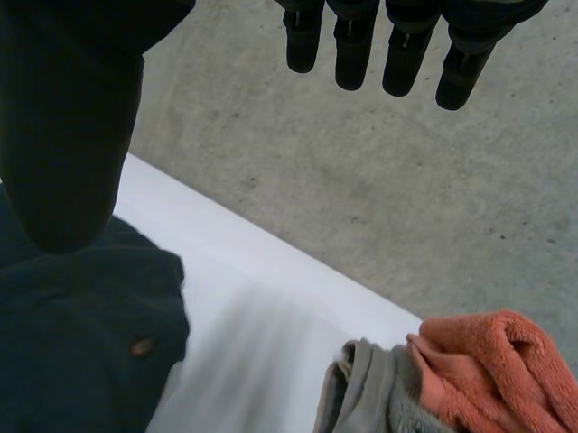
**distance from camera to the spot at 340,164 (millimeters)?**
627

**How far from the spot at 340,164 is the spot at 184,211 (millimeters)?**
281

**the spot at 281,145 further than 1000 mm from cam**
no

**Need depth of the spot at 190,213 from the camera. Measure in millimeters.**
614

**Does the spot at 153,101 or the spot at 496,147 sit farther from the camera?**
spot at 153,101

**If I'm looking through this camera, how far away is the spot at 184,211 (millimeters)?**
608

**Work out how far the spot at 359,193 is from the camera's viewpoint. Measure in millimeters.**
635

